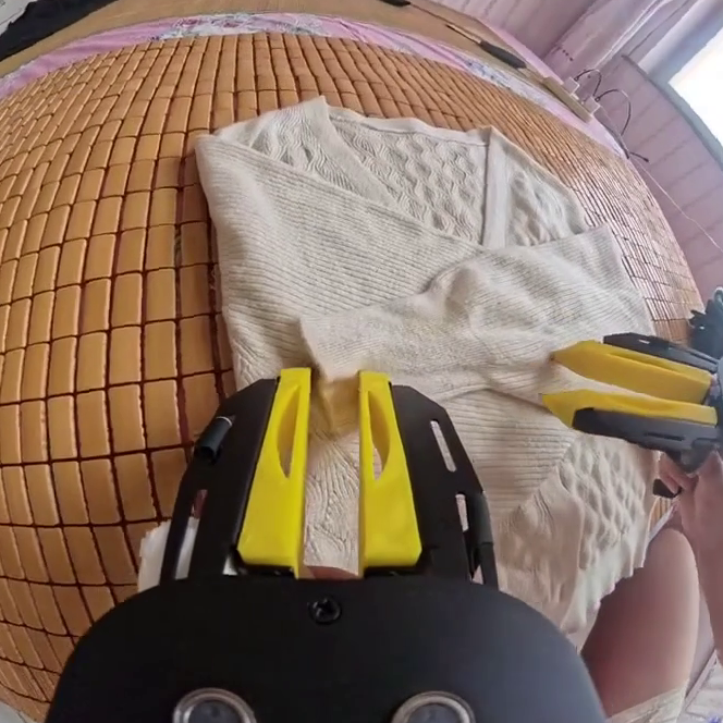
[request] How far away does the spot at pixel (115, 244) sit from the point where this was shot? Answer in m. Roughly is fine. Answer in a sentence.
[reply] In this image, the depth of the spot at pixel (115, 244) is roughly 0.16 m.
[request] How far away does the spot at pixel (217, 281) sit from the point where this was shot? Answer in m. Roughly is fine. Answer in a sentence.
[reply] In this image, the depth of the spot at pixel (217, 281) is roughly 0.18 m.
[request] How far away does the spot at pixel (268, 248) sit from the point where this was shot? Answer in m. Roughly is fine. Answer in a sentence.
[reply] In this image, the depth of the spot at pixel (268, 248) is roughly 0.18 m.
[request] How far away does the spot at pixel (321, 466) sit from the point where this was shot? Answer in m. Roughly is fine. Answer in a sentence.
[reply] In this image, the depth of the spot at pixel (321, 466) is roughly 0.16 m.
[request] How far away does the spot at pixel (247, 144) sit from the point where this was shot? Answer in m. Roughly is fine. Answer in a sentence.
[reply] In this image, the depth of the spot at pixel (247, 144) is roughly 0.20 m.
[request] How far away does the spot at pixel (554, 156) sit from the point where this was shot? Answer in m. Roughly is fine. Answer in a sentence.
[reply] In this image, the depth of the spot at pixel (554, 156) is roughly 0.40 m.
